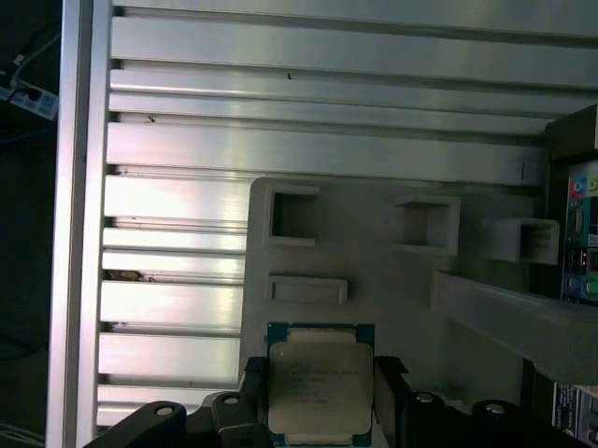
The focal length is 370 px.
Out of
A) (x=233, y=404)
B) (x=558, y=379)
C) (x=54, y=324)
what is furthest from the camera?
(x=54, y=324)

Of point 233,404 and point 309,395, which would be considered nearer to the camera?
point 233,404

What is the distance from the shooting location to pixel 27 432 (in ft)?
3.60

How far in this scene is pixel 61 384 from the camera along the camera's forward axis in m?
0.28

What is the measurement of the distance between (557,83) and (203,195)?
28.9 centimetres

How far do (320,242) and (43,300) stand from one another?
3.697 feet

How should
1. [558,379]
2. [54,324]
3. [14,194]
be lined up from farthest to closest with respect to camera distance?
[14,194] → [54,324] → [558,379]

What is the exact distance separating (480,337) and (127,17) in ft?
1.19

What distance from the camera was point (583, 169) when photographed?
0.26 metres

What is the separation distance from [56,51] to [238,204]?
1.15 meters

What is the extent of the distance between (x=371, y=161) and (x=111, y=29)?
22.0 centimetres

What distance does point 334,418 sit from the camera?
5.83 inches

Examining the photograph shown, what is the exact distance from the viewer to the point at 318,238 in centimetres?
27.5

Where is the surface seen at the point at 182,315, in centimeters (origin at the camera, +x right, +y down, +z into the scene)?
(-8.7, 6.5, 27.9)

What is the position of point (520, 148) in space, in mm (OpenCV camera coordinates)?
(174, -63, 286)

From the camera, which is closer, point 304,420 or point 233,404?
point 233,404

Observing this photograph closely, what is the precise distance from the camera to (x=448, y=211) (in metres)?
0.24

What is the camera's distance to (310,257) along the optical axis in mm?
275

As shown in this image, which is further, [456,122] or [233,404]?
[456,122]

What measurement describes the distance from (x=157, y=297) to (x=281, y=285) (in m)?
0.10

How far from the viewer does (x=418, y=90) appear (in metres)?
0.28

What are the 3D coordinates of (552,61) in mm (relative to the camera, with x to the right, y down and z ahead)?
(200, -132, 286)

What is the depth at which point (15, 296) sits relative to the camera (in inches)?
42.35
